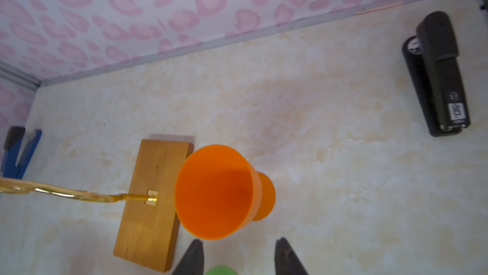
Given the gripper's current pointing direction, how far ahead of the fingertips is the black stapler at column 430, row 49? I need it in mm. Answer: 222 millimeters.
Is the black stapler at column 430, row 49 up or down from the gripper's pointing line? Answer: Up.
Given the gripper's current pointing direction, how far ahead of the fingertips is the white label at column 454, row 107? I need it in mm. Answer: 177 millimeters.
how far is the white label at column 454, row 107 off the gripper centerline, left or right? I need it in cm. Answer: Right by 27.6 centimeters.
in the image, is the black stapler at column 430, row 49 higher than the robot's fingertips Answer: Yes.
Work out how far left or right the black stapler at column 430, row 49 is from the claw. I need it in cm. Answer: Right by 25.9 centimeters.
